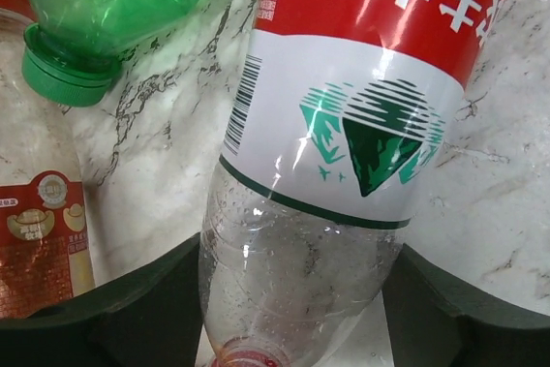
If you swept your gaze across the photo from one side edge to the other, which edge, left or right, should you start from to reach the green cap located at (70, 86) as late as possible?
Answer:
Right.
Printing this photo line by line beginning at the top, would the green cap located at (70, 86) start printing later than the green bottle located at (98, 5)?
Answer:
Yes.
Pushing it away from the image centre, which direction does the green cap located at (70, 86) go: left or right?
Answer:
Left.
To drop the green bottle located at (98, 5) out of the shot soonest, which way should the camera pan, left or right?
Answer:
Right.
